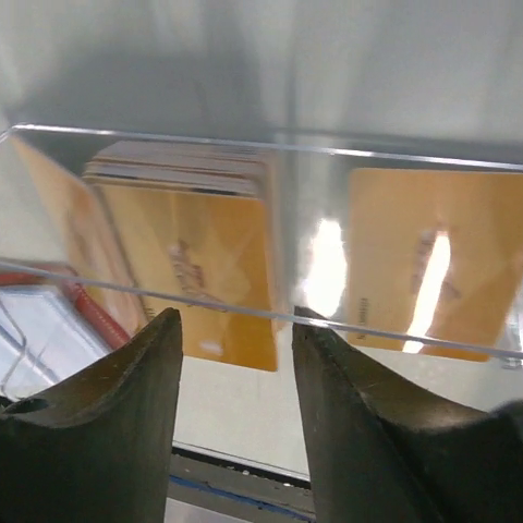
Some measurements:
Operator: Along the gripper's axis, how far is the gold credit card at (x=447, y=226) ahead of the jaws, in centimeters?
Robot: 1.4 cm
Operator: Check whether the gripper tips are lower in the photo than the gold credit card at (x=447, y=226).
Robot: yes
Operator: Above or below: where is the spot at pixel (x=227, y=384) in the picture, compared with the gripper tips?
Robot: below
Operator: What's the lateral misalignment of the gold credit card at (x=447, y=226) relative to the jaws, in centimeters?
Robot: right: 6.2 cm
